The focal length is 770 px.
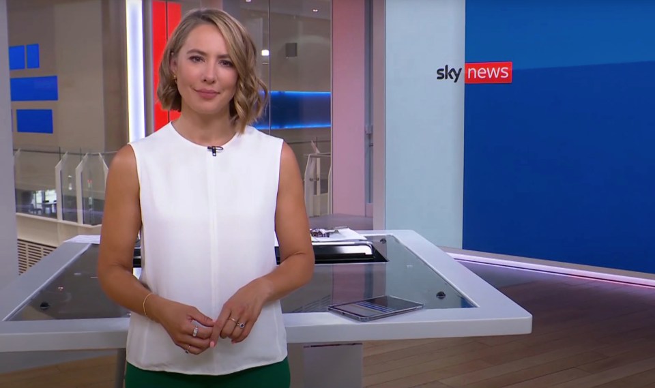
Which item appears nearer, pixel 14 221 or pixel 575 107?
pixel 14 221

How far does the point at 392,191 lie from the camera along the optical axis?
6.36 metres

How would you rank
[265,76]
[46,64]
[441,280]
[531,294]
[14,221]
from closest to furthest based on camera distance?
[441,280] < [14,221] < [531,294] < [46,64] < [265,76]

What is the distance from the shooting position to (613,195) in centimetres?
534

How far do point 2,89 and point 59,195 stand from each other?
4.14 m

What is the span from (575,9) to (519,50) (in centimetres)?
49

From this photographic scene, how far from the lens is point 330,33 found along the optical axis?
962 cm

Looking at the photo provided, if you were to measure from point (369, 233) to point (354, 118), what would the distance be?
635cm

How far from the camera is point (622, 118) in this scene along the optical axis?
17.3 ft

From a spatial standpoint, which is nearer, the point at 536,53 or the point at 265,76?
the point at 536,53

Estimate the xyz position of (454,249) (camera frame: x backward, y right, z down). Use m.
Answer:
(-6.28, 1.04, 0.46)

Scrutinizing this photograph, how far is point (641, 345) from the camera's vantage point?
414 cm

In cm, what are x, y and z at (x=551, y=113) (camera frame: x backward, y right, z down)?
(-562, 164, -59)

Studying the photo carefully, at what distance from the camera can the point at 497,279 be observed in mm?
5645

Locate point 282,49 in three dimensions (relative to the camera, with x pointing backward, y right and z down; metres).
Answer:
(-9.82, -0.57, -1.85)

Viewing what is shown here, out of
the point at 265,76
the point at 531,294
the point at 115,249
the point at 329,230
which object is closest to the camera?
the point at 115,249

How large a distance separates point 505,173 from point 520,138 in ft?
0.97

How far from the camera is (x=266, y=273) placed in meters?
1.35

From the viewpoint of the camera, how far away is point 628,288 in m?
5.38

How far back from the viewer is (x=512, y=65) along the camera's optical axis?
5758 mm

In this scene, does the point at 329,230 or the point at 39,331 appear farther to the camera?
the point at 329,230

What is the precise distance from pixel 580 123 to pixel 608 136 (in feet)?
0.75

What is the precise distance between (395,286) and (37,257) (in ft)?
21.7
